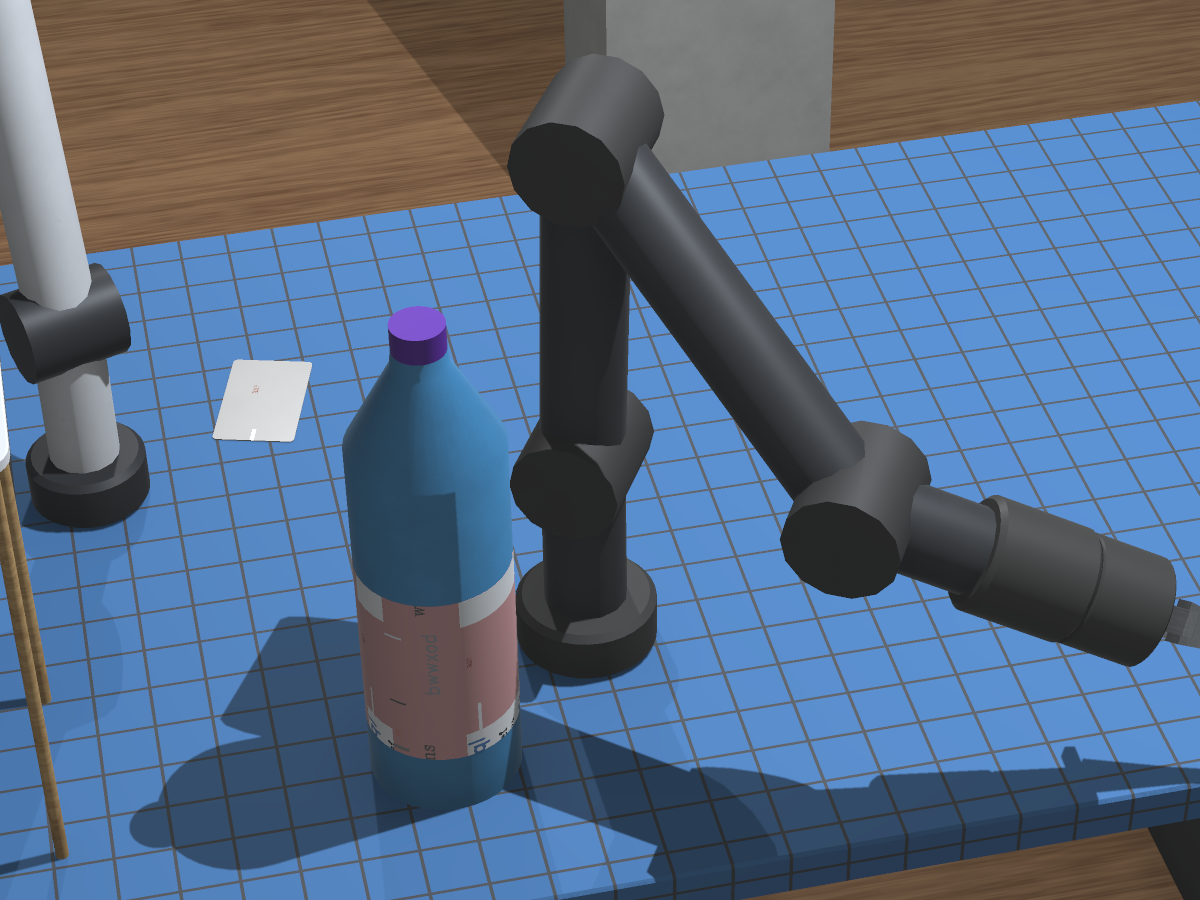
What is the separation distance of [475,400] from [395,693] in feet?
0.613

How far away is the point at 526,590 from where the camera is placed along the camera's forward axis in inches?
70.58

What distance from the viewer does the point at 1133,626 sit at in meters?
1.594

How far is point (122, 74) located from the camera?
3.694 meters

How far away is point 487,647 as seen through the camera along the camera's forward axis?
1637 mm

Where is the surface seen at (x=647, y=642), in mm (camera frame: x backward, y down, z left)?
(-1788, 115, -28)

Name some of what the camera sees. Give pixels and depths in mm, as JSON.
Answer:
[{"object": "card", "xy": [263, 401], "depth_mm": 1995}]

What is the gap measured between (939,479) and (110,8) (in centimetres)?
215.4

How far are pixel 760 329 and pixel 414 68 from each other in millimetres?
2190

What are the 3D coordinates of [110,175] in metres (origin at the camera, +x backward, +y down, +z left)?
(-3.520, -0.322, 0.575)

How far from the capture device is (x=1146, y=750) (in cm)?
172.9

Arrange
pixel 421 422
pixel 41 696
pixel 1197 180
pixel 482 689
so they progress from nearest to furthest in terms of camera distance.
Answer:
1. pixel 421 422
2. pixel 482 689
3. pixel 41 696
4. pixel 1197 180

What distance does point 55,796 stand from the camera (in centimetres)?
164.6

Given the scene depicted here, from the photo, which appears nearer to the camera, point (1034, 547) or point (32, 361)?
point (1034, 547)

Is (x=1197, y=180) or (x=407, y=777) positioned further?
(x=1197, y=180)

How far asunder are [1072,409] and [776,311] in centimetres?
22.1

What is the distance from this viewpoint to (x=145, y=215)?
3.455 metres

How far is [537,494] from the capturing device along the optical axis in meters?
1.706
